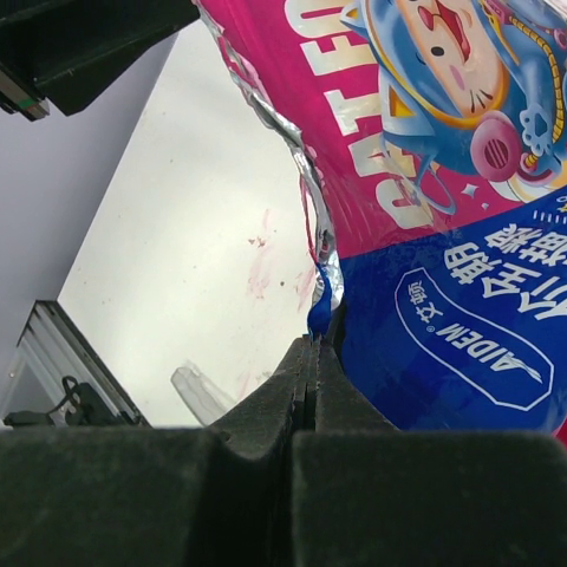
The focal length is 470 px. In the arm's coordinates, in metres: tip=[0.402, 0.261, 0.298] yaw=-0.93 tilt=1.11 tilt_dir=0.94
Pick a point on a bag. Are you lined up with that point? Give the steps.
Bag: at (546, 115)
Going straight down, the gripper lands at: (498, 353)
Error right in the image: about 0.062 m
Error up in the image: about 0.131 m
Image right, in the arm's axes = (cos(yaw), sin(yaw)) = (cos(-0.93), sin(-0.93)) = (0.598, -0.802)
Image up, in the arm's axes = (-sin(yaw), cos(yaw)) = (0.802, 0.598)
Move = error right * image right + error up * image up = 0.062 * (0.598, -0.802) + 0.131 * (0.802, 0.598) = (0.142, 0.029) m
New position = tip + move = (0.402, 0.261) + (0.142, 0.029) = (0.544, 0.290) m
Length of the move = sqrt(0.142^2 + 0.029^2) = 0.145 m
Lined up (within 0.02 m)? 0.145 >= 0.02, so no
